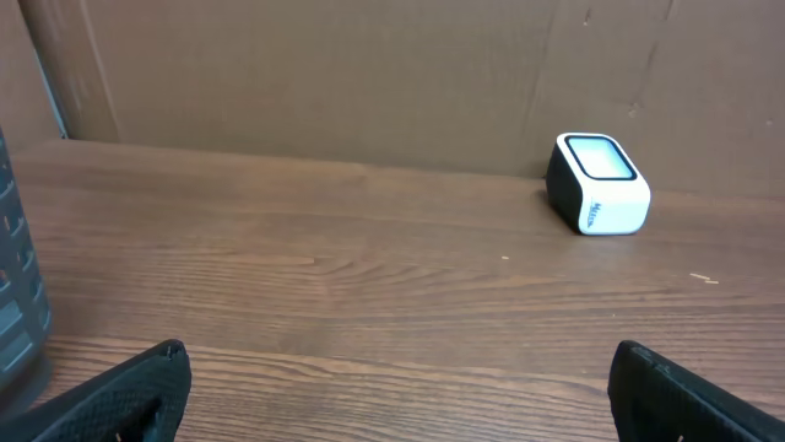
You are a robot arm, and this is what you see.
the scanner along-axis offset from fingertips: 0.367 m
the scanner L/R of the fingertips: right
